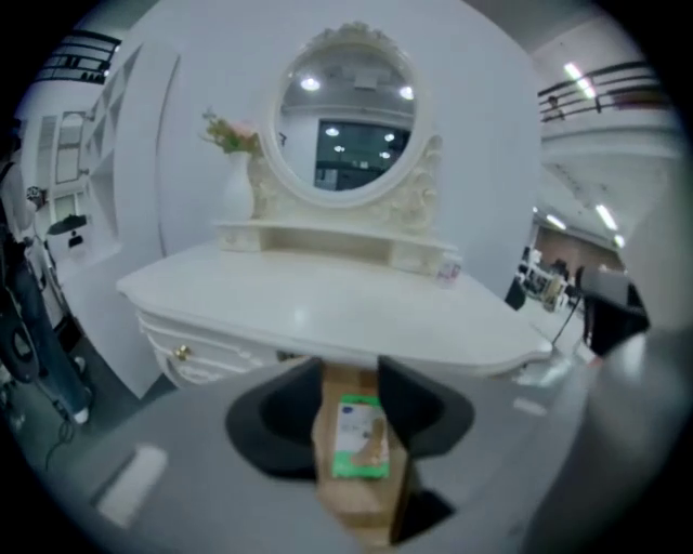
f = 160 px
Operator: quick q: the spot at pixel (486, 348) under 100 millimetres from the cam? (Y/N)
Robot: N
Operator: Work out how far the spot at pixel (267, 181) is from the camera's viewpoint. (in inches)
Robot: About 17.6 inches
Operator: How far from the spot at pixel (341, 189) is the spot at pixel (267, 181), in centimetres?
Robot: About 23.9 centimetres
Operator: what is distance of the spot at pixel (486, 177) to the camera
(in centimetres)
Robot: About 43.8 centimetres
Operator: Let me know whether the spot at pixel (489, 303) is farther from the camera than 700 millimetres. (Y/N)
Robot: N
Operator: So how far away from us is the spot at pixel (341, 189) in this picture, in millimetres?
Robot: About 474 millimetres
